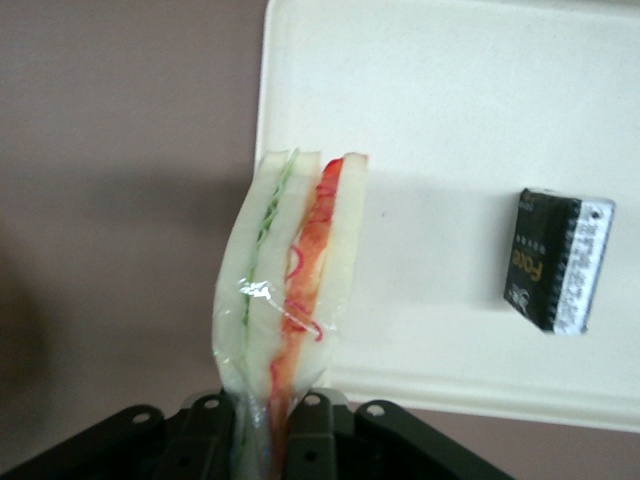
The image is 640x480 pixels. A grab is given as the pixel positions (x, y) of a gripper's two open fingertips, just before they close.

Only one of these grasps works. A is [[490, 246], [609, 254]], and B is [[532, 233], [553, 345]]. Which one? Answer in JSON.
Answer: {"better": "A", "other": "finger_hits_object"}

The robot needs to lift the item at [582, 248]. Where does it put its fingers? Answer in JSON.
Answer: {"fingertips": [[494, 246], [605, 255]]}

